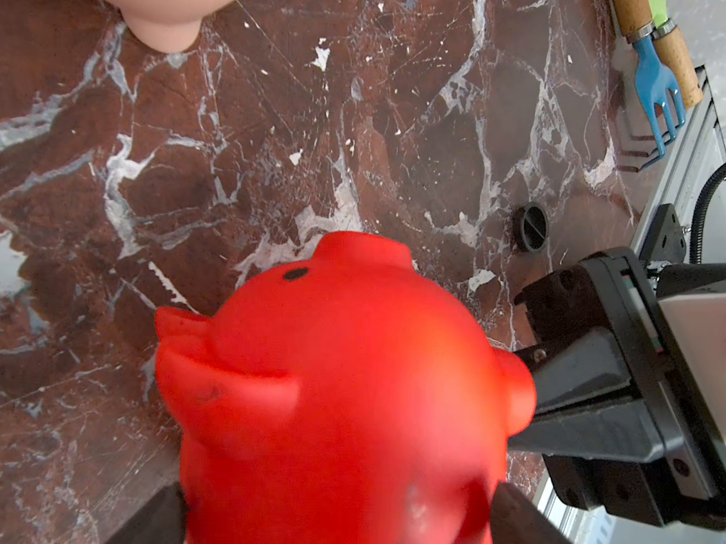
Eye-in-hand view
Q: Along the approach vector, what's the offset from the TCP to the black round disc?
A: 19.7 centimeters
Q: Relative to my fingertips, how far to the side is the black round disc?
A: 14.2 centimeters to the right
